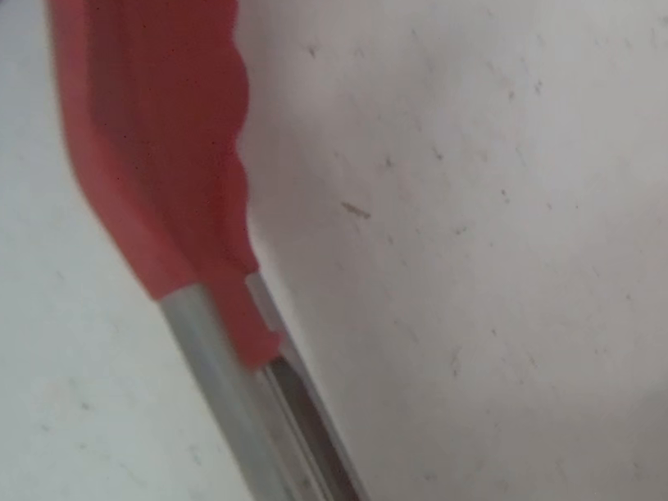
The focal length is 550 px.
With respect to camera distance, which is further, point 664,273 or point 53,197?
point 53,197

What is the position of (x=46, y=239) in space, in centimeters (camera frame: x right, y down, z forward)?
(-5.0, -0.1, 12.7)

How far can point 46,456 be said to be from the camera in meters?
0.129

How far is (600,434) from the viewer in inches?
3.31

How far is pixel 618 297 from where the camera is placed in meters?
0.082

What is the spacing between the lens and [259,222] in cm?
11.0

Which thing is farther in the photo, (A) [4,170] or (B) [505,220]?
(A) [4,170]

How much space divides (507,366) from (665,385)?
0.089ft

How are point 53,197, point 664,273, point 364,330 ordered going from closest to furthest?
point 664,273 < point 364,330 < point 53,197

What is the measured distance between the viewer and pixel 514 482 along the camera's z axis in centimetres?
9.1

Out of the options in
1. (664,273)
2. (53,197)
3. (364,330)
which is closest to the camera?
(664,273)

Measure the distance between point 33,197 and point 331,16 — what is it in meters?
0.065

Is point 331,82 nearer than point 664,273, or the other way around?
point 664,273

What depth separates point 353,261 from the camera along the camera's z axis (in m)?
0.102

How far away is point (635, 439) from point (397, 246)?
2.04 inches

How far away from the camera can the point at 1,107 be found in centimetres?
13.0

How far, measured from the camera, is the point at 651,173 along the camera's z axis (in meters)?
0.080

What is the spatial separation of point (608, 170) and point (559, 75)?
17 mm

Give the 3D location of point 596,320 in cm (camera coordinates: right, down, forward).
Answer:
(4.3, 1.1, 8.4)

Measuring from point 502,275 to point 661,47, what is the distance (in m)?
0.044

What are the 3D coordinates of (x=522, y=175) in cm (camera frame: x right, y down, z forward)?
(3.1, -1.2, 9.0)

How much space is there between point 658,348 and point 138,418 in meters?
0.097

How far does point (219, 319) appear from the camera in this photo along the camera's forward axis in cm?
8.6
